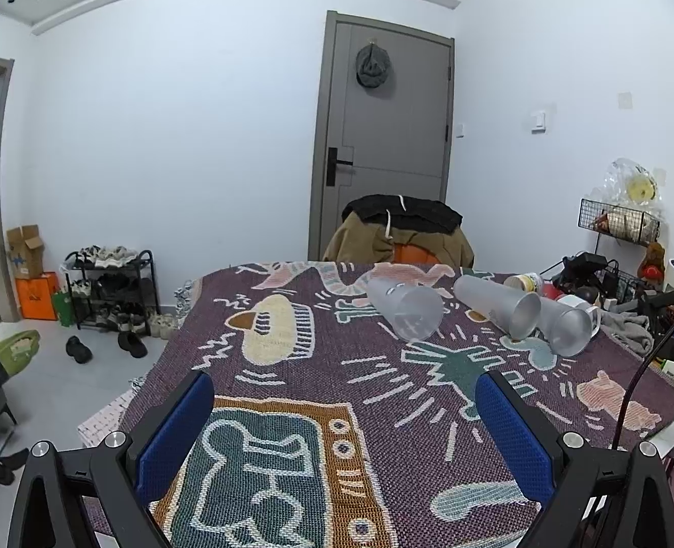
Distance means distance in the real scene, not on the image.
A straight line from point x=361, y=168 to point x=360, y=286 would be 139 cm long.
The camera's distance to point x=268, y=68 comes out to 158 cm.
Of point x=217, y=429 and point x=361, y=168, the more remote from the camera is point x=361, y=168.
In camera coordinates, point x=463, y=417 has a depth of 30 cm.
